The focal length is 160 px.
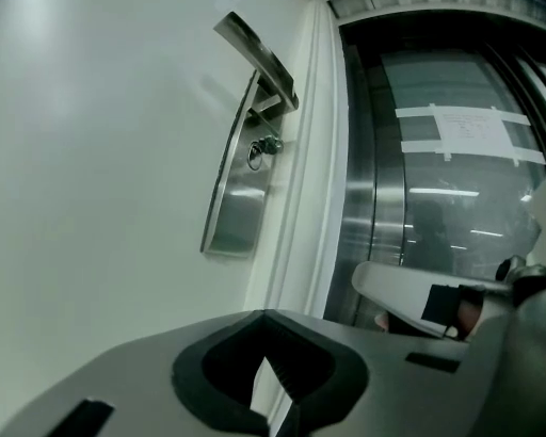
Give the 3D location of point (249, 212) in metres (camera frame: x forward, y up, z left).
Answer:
(0.196, 0.007, 0.029)

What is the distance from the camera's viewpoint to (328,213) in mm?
280

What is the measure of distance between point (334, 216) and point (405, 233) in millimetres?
287

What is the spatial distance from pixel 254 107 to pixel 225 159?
84mm

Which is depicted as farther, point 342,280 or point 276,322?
point 342,280

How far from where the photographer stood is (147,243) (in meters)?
0.117

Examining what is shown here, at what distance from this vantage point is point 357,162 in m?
0.512

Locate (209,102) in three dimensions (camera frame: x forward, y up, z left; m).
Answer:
(0.157, 0.134, 0.070)

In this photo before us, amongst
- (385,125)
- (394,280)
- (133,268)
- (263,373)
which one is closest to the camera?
(394,280)

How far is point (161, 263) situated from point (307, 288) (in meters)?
0.214

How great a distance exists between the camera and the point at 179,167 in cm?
13.9

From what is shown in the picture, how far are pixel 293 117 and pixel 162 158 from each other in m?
0.218

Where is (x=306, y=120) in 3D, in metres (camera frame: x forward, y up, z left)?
(0.260, 0.171, -0.060)

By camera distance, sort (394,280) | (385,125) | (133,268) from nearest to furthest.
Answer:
(394,280) < (133,268) < (385,125)

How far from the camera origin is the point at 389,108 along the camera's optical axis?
0.571m

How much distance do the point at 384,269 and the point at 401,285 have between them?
16 millimetres

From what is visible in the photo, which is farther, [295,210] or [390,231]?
[390,231]

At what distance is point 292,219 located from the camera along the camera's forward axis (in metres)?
0.228

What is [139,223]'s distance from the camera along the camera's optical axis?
11.2 centimetres

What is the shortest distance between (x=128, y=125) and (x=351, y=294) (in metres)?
0.558

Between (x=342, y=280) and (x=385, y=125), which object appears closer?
(x=342, y=280)

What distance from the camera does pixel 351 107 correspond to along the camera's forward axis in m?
0.552

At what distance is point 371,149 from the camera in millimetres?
554
